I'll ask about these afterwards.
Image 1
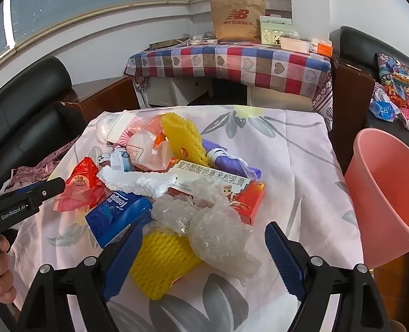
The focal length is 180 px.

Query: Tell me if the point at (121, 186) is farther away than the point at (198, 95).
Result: No
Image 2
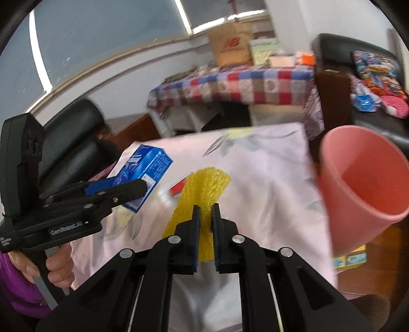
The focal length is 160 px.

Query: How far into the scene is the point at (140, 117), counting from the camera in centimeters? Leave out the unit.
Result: 53.7
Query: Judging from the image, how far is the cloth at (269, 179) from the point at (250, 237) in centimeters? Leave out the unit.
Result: 10.3
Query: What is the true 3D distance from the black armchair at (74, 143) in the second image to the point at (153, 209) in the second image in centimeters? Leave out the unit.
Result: 82.9
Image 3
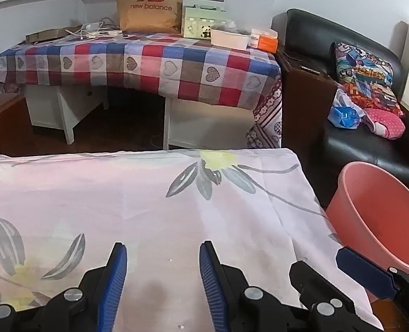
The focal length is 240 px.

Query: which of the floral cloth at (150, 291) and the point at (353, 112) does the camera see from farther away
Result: point at (353, 112)
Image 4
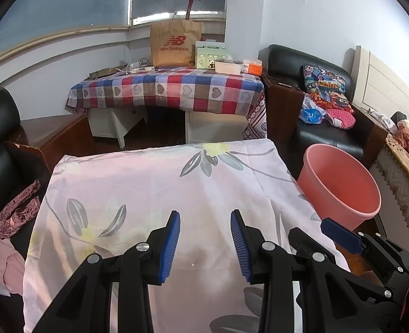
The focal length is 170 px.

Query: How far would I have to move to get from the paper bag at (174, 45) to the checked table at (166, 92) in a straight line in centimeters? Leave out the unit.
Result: 47.5
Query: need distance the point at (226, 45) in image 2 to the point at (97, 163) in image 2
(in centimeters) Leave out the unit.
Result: 124.8
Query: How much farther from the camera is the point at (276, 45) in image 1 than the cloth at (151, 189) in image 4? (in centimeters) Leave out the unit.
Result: 53.0
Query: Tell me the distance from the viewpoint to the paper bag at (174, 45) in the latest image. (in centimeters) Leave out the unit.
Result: 96.5
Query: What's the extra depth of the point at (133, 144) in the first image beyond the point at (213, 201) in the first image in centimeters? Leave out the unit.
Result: 4.3
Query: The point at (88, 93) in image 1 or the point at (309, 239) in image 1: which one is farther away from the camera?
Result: point at (88, 93) in image 1
